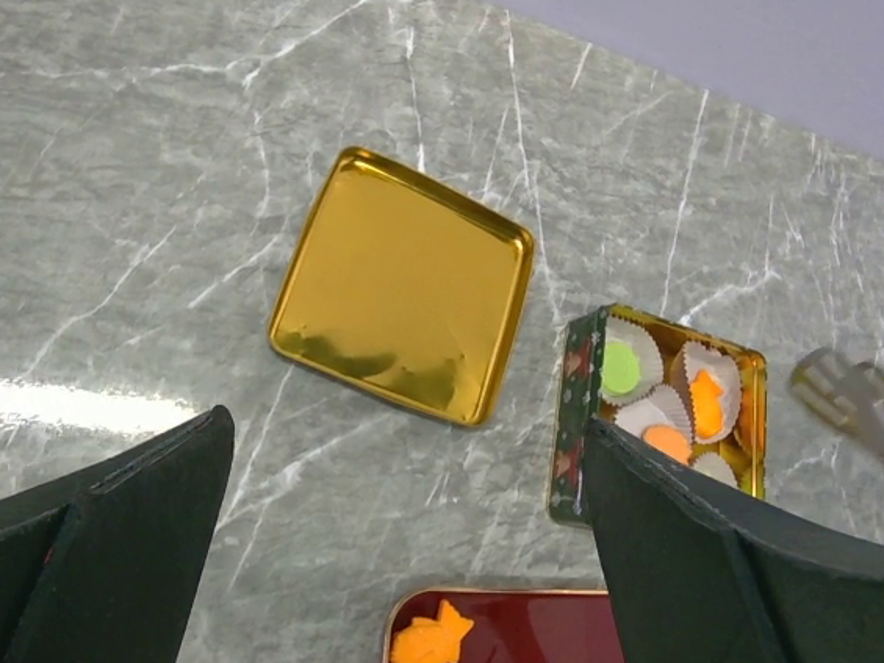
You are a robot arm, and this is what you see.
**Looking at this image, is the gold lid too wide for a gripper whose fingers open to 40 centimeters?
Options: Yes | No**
No

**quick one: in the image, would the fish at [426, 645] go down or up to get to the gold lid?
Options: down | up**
up

